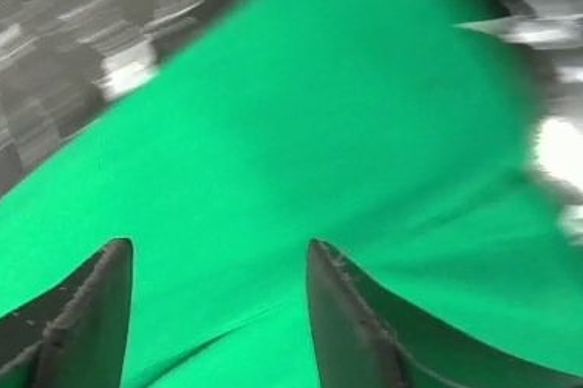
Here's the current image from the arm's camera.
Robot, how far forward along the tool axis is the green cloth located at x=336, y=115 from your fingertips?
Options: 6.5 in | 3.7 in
3.7 in
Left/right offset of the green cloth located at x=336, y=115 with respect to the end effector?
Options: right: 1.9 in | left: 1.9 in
right: 1.9 in
